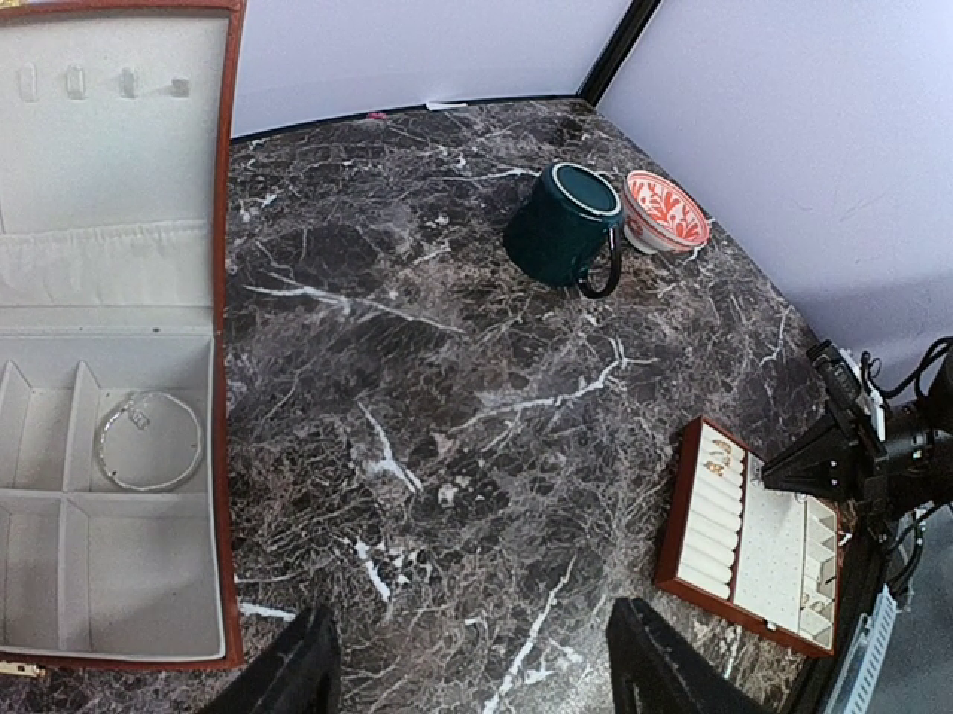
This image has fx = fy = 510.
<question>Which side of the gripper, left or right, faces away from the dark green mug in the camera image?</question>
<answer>left</answer>
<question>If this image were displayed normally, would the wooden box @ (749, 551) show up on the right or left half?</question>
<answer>right</answer>
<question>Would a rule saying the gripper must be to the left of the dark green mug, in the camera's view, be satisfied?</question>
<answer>yes</answer>
